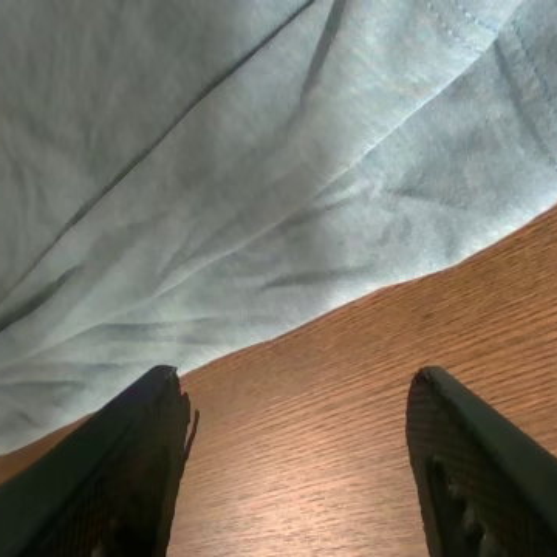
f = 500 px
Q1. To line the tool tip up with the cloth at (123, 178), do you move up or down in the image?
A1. Per the wrist feed, pointing the jaws at the cloth needs a move up.

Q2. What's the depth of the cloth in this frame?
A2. Measured from the camera, the cloth is 206 millimeters away.

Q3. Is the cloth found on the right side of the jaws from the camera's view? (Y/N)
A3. N

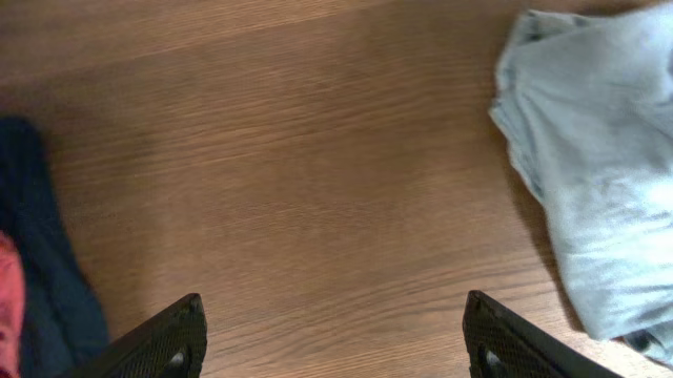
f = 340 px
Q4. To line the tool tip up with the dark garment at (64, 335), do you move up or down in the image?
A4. Per the wrist feed, pointing the jaws at the dark garment needs a move down.

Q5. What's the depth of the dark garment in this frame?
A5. Measured from the camera, the dark garment is 238 millimeters away.

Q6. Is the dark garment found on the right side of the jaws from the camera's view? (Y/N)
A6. N

